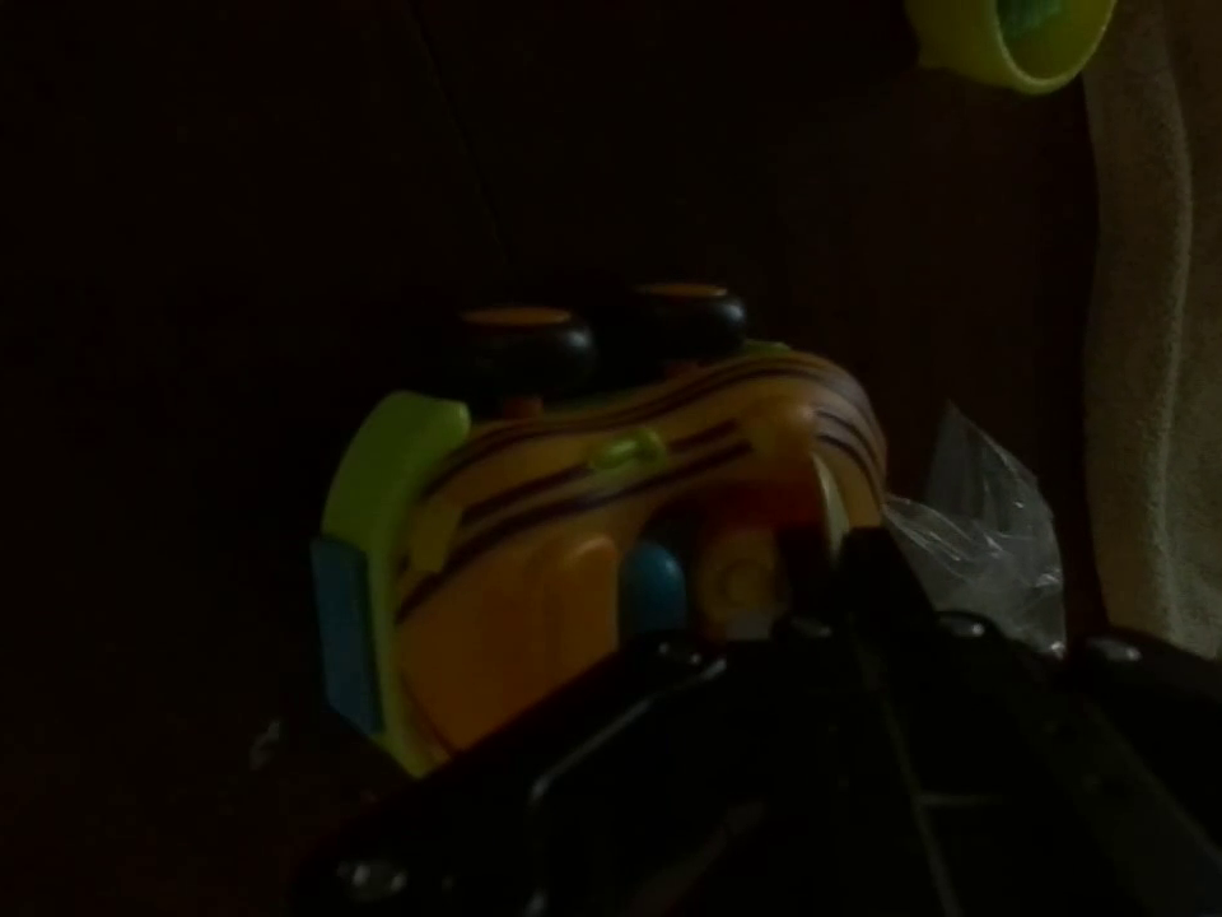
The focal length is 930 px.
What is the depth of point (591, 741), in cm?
10.1
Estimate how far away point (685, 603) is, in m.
0.152
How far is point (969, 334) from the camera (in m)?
0.309
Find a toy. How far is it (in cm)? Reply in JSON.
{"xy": [560, 526], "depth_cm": 14.3}
